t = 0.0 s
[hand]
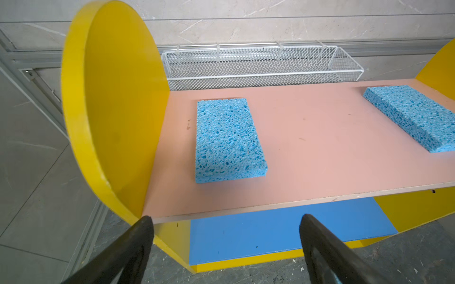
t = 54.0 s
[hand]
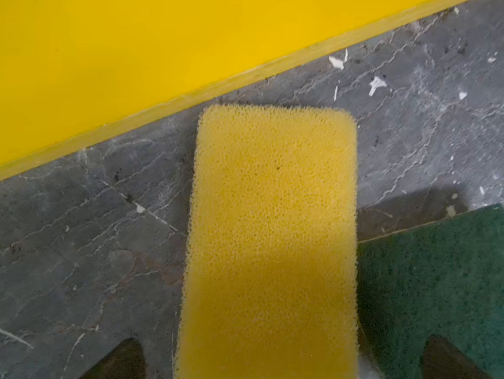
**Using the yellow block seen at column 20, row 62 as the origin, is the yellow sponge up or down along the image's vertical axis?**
down

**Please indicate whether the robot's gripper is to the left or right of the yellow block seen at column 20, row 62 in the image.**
right

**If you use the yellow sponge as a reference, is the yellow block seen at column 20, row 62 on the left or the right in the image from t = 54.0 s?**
left

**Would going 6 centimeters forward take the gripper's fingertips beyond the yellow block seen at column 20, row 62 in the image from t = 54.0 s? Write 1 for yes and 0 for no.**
0

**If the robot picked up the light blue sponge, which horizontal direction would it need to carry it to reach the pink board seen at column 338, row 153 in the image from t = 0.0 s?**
right

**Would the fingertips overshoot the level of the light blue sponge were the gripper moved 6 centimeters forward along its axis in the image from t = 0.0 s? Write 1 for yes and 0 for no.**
0

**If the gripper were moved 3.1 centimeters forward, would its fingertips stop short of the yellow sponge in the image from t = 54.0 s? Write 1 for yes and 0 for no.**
0

